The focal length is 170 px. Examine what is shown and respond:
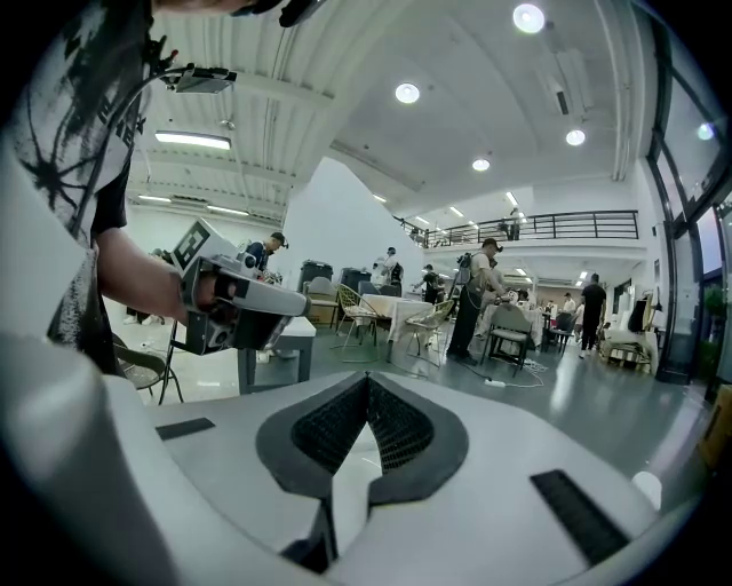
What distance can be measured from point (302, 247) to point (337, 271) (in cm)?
83.8

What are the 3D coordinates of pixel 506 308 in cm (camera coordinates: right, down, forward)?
(142.2, 20.7, 151.2)

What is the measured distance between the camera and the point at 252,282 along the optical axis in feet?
0.463

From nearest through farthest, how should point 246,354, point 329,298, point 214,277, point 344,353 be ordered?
point 214,277 → point 246,354 → point 344,353 → point 329,298

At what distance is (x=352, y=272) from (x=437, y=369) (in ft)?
7.208

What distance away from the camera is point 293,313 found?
0.506 feet

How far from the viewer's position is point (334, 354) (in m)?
1.760

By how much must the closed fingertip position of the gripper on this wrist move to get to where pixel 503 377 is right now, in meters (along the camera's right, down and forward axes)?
(1.415, 0.867, 1.310)

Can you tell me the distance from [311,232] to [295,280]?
92.0 cm

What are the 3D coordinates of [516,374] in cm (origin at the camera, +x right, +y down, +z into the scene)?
(162.3, 94.6, 144.2)

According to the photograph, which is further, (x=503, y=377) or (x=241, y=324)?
(x=503, y=377)

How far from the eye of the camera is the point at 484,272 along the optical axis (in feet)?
5.665

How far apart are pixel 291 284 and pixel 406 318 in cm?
213.4

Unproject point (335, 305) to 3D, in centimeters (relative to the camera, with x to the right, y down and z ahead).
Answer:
(-43.5, 22.4, 232.3)

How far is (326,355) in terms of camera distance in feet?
5.613

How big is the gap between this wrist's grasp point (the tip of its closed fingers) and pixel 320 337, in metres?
2.272

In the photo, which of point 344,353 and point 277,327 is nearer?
point 277,327

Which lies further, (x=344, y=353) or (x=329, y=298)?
(x=329, y=298)

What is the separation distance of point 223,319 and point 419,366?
71.98 inches

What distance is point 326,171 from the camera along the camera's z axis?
2995 millimetres

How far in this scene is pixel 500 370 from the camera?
1578 millimetres

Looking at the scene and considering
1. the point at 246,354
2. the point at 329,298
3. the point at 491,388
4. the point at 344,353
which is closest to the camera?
the point at 246,354

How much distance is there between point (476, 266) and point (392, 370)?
146.5 cm

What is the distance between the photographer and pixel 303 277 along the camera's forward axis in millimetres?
2813

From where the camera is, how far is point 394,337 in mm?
1632

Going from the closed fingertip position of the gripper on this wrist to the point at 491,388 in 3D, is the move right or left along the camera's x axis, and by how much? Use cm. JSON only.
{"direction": "right", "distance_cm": 110.1}

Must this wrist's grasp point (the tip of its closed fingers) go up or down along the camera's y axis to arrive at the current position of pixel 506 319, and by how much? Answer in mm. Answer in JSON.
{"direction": "down", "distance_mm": 275}
